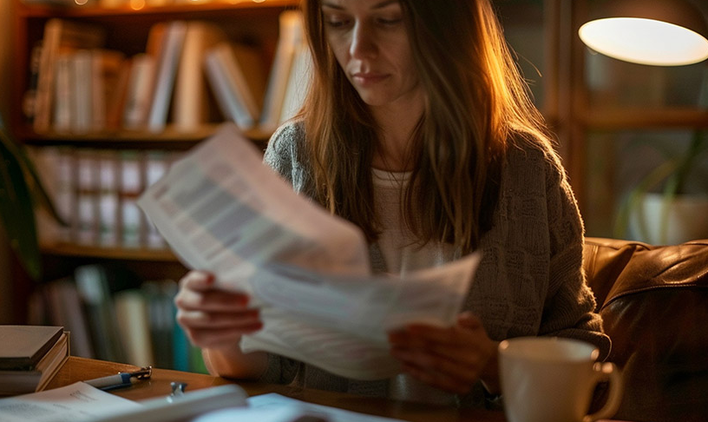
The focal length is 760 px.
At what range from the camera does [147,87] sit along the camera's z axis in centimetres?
241

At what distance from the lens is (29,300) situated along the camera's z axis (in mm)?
2642

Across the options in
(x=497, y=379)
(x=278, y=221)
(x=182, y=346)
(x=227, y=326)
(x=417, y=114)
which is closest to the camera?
(x=278, y=221)

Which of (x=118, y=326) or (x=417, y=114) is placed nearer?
(x=417, y=114)

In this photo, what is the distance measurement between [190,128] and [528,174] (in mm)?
1413

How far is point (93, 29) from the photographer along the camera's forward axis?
2.62 m

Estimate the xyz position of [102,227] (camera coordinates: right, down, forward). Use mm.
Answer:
(-834, 56, 2513)

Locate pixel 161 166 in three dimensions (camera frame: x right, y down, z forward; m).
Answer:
(-0.61, -0.14, 2.40)

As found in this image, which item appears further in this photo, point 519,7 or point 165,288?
point 165,288

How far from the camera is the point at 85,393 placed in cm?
86

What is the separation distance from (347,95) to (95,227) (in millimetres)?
1543

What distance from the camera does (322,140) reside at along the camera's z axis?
1248 mm

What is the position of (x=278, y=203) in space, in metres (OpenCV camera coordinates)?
(-0.07, -0.01, 0.67)

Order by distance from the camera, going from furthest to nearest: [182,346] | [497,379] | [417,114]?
1. [182,346]
2. [417,114]
3. [497,379]

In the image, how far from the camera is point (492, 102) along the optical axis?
1185mm

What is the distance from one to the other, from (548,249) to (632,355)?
0.21 meters

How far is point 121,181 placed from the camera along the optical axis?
8.11ft

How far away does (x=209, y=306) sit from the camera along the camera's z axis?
0.82 metres

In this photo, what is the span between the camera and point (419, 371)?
2.67 ft

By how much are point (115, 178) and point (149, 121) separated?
0.22 meters

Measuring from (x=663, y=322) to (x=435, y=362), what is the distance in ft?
1.66

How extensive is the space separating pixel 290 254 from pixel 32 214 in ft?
4.91
